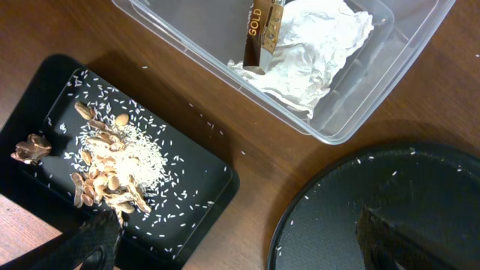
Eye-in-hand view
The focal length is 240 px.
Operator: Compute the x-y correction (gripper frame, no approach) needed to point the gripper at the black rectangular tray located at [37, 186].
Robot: 27.5cm left, 13.4cm down
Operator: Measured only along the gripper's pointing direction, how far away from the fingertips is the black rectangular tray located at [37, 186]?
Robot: 19.2cm
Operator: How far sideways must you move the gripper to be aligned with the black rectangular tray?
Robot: 27.5cm left
